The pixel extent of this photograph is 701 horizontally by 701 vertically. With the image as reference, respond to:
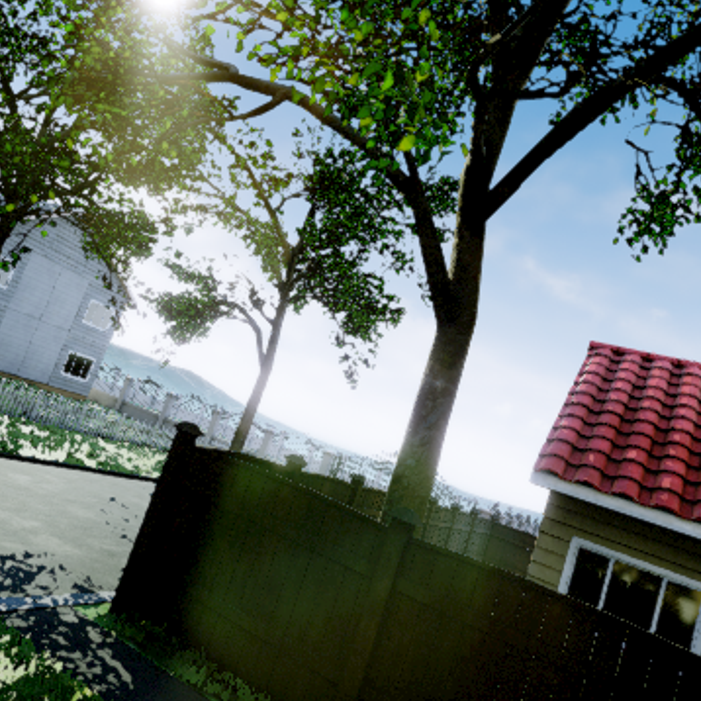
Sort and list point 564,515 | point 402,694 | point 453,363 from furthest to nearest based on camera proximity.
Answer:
point 564,515
point 453,363
point 402,694

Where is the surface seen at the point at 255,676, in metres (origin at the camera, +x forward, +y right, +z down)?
(6.52, -1.02, 3.33)

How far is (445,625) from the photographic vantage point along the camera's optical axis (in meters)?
6.04

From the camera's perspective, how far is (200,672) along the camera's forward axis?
6.29 m

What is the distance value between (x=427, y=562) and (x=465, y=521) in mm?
16284

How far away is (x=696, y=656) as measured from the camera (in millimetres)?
5362

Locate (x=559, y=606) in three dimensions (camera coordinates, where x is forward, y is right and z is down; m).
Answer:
(5.78, 1.73, 2.17)

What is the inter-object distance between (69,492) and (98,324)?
75.5 feet

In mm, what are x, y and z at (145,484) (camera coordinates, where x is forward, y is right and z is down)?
(17063, -5780, 3728)

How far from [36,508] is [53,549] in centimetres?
205

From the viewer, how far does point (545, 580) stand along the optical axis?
441 inches

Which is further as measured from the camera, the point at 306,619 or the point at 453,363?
the point at 453,363

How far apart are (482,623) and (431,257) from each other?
567 centimetres

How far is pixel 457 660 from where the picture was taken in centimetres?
593

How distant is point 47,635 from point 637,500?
28.6ft

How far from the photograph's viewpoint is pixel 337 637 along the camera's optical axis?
6.34 metres

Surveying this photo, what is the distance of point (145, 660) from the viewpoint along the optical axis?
252 inches

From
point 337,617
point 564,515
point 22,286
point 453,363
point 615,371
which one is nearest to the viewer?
point 337,617

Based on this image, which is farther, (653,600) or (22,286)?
(22,286)

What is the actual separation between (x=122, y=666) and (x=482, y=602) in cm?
350

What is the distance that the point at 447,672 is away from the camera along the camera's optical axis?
5929mm

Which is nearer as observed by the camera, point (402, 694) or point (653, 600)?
point (402, 694)

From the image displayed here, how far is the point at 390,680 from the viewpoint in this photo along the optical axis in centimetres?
607
